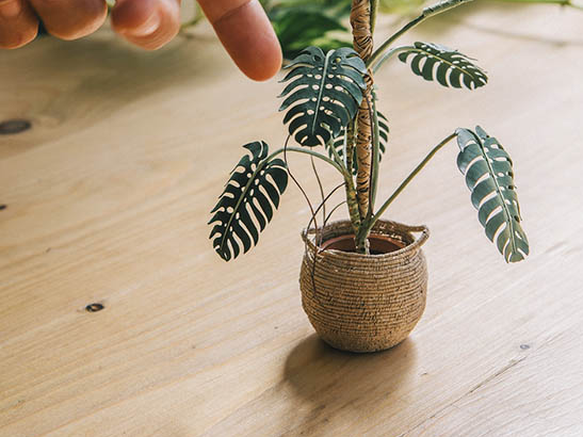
Along the camera's viewing axis, the potted plant cluster at (x=355, y=144) is 0.45 metres out.
From the viewpoint of this photo, the wicker planter at (x=365, y=286) is 0.44 metres away.
